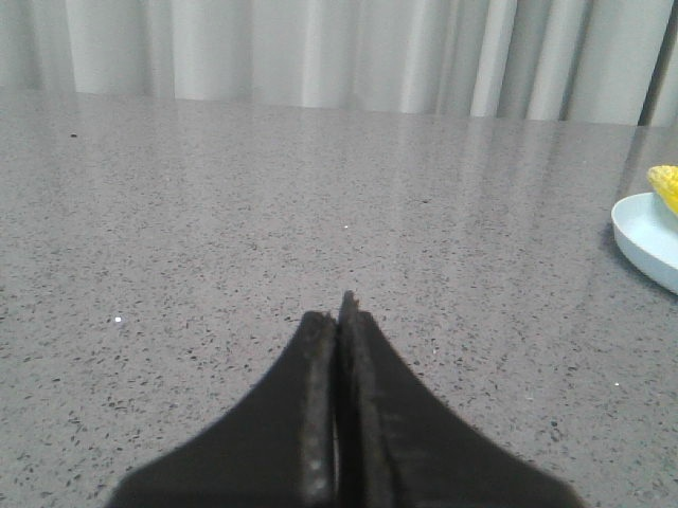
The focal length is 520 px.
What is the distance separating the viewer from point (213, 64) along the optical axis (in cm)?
70.3

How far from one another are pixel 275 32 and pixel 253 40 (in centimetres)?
3.4

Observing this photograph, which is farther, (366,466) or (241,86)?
(241,86)

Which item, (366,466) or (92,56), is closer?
(366,466)

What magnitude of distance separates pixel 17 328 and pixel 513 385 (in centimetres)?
22.6

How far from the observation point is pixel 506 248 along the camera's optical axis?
0.350 meters

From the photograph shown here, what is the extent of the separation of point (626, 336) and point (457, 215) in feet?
0.514

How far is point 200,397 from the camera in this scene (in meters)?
0.209

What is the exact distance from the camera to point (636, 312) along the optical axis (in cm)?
28.7

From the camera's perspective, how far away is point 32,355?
0.227 meters

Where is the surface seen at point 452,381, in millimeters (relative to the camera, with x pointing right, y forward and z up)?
(49, 227, -66)

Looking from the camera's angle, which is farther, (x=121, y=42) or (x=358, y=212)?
(x=121, y=42)

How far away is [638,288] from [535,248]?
2.57 inches

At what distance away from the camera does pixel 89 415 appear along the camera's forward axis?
19.8cm

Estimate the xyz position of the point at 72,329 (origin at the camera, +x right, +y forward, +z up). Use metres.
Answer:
(-0.125, 0.244, -0.046)

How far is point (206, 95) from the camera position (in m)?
0.716

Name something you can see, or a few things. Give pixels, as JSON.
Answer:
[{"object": "corn", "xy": [665, 184]}]

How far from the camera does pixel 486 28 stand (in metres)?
0.695
